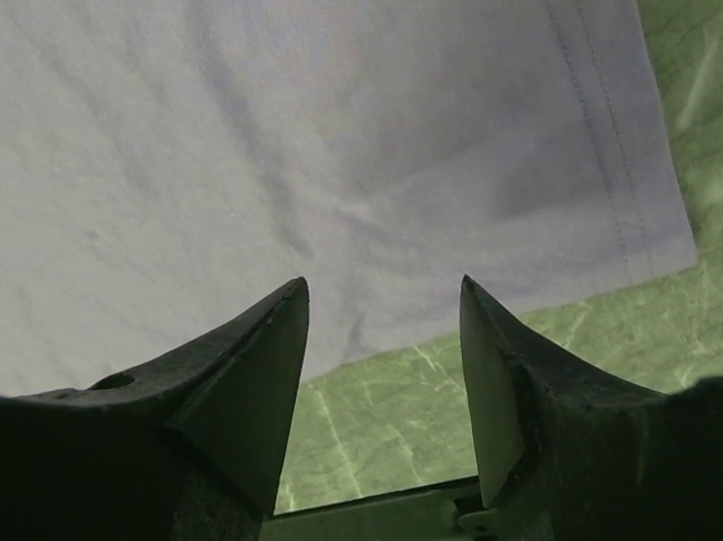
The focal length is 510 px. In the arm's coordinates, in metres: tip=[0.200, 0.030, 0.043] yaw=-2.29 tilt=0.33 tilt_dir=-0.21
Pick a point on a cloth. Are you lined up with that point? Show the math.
Cloth: pixel (382, 113)
Going straight down, the gripper lands at: (402, 228)
Error right in the picture ~ -0.006 m
Error up in the picture ~ 0.041 m
Picture right, in the arm's axes = (cos(yaw), sin(yaw)) = (cos(-2.29), sin(-2.29)) = (-0.659, -0.752)
Picture up, in the arm's axes = (-sin(yaw), cos(yaw)) = (0.752, -0.659)
Move = error right * picture right + error up * picture up = -0.006 * (-0.659, -0.752) + 0.041 * (0.752, -0.659) = (0.035, -0.023) m
New position = tip + move = (0.200, 0.030) + (0.035, -0.023) = (0.235, 0.007) m
Distance to move = sqrt(0.035**2 + (-0.023)**2) = 0.042 m
Lined up (within 0.02 m)? 0.042 >= 0.02, so no
